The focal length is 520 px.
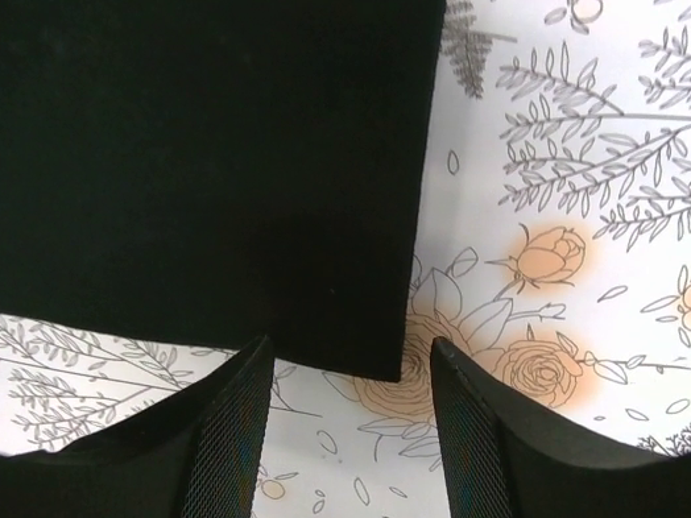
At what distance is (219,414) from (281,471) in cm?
11.4

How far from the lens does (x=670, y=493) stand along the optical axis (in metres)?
0.039

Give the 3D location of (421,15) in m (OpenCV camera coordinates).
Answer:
(0.019, -0.061, 0.132)

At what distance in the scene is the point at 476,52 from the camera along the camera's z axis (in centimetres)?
13.5

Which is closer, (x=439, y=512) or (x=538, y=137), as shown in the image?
(x=538, y=137)

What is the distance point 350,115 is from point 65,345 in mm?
135

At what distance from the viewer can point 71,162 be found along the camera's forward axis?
0.157 m

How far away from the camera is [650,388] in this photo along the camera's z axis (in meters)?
0.156

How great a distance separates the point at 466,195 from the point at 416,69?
3.7 centimetres

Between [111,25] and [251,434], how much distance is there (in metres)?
0.114

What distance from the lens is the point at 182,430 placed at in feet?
0.266

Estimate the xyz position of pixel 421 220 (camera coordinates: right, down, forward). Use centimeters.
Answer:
(2.2, -1.1, 15.2)

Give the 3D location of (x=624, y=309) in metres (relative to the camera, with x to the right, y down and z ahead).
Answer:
(0.082, 0.015, 0.149)

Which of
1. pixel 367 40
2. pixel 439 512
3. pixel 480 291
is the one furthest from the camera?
pixel 439 512

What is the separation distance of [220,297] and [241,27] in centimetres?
7.9

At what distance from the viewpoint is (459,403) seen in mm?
103

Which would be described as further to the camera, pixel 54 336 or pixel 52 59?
pixel 54 336

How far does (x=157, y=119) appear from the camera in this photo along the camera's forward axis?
0.149 meters

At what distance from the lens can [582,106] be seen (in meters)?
0.135

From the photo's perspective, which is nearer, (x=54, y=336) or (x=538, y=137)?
(x=538, y=137)

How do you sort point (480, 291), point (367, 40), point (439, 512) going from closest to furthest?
point (367, 40) < point (480, 291) < point (439, 512)

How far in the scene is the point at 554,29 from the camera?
0.428ft
